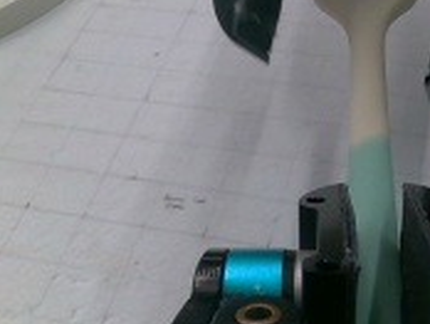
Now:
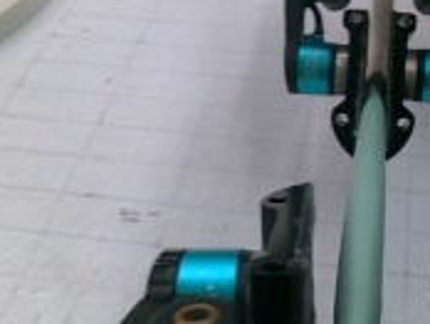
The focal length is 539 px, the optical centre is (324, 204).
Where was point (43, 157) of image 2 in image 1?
[86, 135]
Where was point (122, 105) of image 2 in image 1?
[170, 80]
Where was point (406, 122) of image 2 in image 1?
moved
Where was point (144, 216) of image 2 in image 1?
[189, 203]
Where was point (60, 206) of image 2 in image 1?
[102, 189]
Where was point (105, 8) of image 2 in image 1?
out of view
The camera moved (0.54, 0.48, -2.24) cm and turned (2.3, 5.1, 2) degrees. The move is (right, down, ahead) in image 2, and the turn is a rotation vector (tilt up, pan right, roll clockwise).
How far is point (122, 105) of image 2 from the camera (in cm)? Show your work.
Match in image 1: (170, 80)
Lens distortion: small
Without the rotation = (170, 80) rotated by (-2.3, -5.1, -2) degrees = (114, 106)
Shift in x = 114 − 122 = -8 px, too small to triangulate
Depth ≈ 25.2 cm
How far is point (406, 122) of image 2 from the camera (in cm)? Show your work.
Match in image 1: it moved, so can't triangulate
Depth ≈ 15.8 cm
